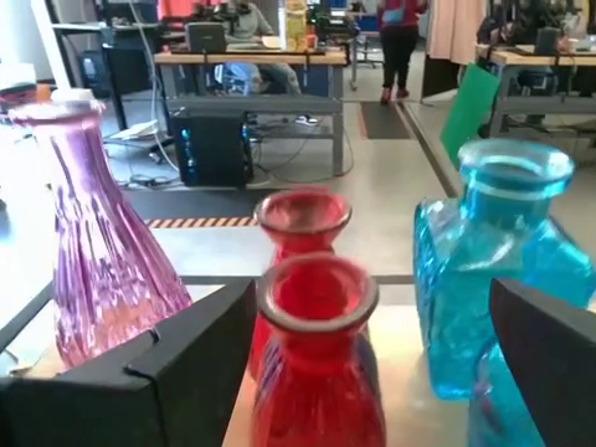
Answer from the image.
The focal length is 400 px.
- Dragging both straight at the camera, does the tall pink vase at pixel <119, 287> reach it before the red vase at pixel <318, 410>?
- no
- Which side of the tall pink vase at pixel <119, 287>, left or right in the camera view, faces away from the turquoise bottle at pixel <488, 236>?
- left
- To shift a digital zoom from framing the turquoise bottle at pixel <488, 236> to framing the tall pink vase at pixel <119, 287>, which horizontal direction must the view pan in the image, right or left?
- left
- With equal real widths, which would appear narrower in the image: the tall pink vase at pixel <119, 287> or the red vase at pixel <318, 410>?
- the tall pink vase
